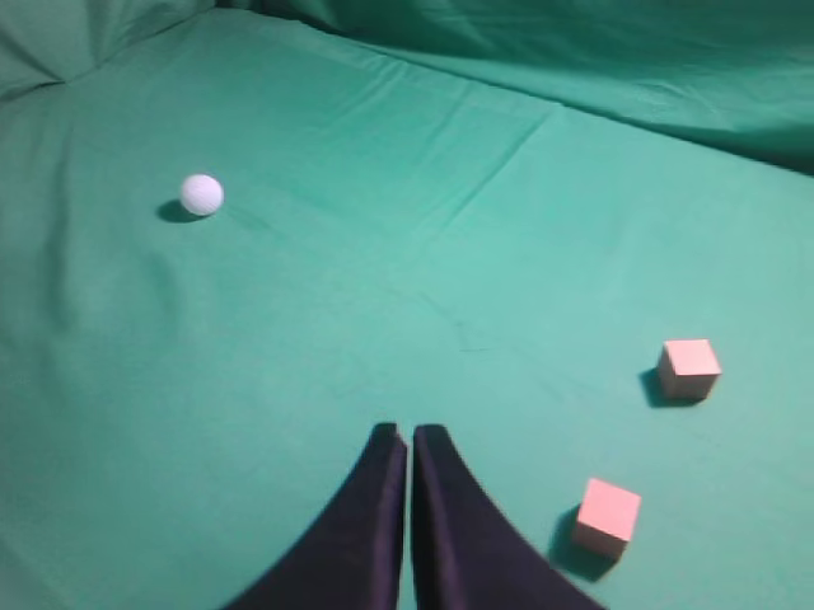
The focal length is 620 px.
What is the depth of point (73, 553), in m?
0.396
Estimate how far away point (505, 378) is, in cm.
47.9
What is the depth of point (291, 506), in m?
0.411
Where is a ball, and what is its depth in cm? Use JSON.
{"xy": [201, 191], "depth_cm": 61.5}
